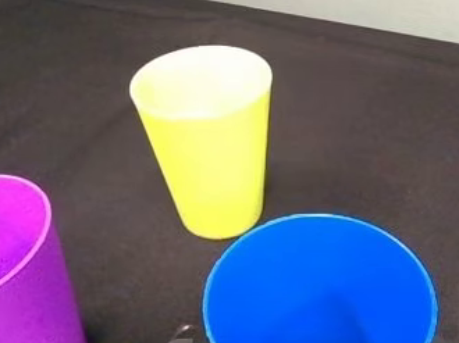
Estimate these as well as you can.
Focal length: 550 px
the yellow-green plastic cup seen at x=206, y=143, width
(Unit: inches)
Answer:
roughly 2.1 in
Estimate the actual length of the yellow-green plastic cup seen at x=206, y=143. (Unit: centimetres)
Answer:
roughly 9.5 cm
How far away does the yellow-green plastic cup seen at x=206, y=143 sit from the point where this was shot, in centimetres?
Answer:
roughly 23.3 cm
